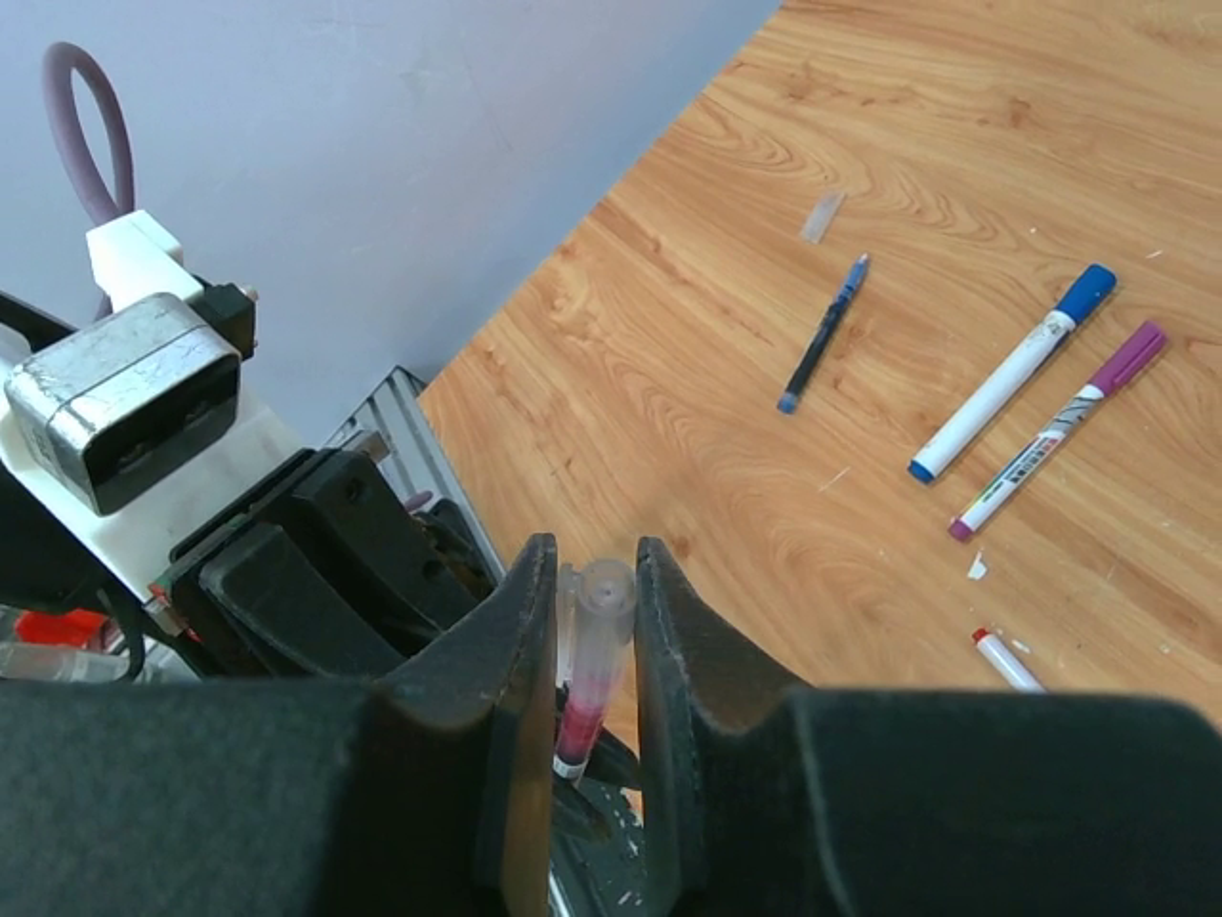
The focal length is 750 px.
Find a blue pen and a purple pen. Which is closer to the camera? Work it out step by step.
Blue pen: pixel (787, 405), depth ≈ 47.0 cm
Purple pen: pixel (1148, 339), depth ≈ 35.9 cm
Depths: 35.9 < 47.0
Closer to the camera: purple pen
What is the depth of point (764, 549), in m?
0.44
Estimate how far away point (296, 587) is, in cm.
18.9
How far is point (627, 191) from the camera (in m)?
0.68
